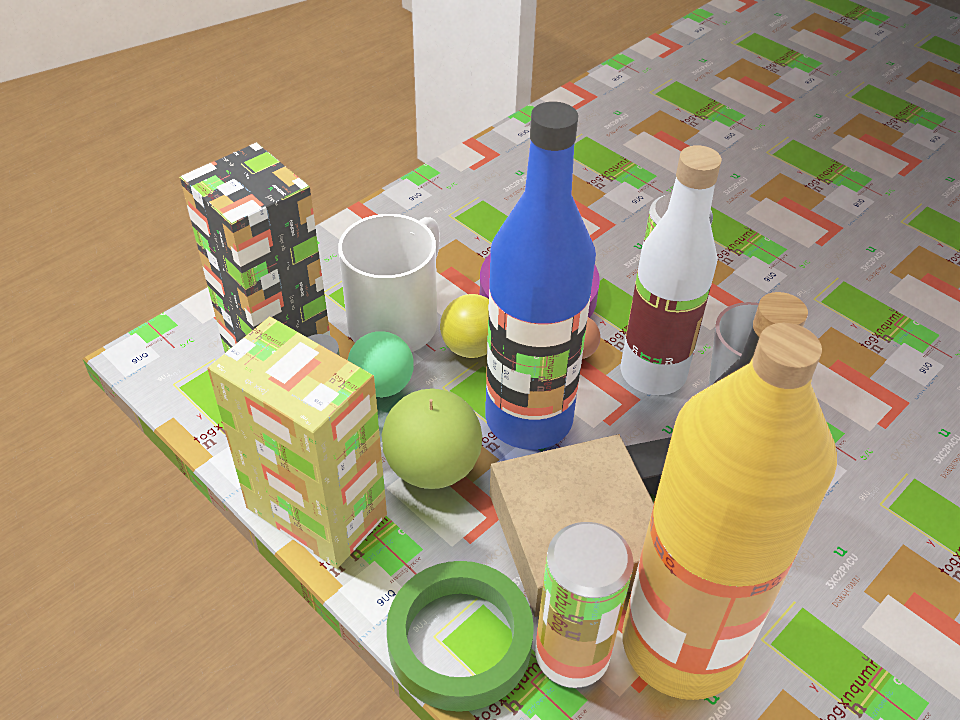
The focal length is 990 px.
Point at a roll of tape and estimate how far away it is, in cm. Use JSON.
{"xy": [450, 686], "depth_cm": 66.3}
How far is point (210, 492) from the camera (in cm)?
80.2
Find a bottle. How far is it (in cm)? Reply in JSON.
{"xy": [729, 517], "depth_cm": 52.4}
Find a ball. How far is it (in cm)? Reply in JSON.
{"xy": [384, 361], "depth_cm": 82.3}
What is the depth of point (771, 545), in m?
0.539
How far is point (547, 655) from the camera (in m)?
0.669
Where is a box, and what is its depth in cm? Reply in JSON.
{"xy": [303, 438], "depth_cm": 63.9}
